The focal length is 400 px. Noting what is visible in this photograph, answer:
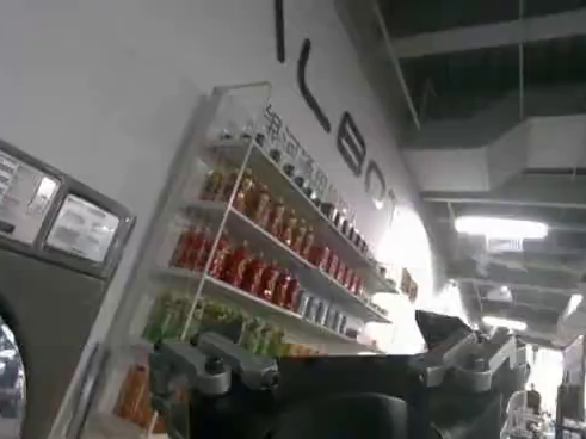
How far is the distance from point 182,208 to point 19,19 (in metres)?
0.875

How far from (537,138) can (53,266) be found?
5302mm

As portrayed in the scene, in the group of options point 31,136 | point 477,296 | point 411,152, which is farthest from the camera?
point 477,296

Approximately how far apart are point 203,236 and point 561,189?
526.5 cm

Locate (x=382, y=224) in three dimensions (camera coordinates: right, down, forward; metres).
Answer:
(1.043, 0.064, 4.555)

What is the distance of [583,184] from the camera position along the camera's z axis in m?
5.044

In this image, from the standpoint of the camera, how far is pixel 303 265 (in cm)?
232.6

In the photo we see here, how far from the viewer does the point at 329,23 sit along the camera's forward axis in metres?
3.136

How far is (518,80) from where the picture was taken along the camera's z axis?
14.141 ft

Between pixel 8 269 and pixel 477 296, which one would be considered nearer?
pixel 8 269

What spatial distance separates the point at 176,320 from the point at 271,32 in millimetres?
1812

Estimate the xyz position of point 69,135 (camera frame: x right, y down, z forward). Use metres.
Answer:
(-0.819, -0.308, 1.493)

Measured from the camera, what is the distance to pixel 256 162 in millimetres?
1897

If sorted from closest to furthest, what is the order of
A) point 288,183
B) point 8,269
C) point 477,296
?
1. point 8,269
2. point 288,183
3. point 477,296

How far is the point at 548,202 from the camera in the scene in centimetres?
517.3

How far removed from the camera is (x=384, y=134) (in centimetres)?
443.0

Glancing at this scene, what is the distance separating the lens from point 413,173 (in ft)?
17.302

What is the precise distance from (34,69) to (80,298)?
107.9 cm

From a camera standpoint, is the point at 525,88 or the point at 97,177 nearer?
the point at 97,177

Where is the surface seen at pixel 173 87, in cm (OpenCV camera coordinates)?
(-55.2, -61.0, 187.2)

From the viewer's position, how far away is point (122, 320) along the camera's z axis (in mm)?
1737

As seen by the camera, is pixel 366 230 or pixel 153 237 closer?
pixel 153 237

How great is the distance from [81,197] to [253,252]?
1.452 meters
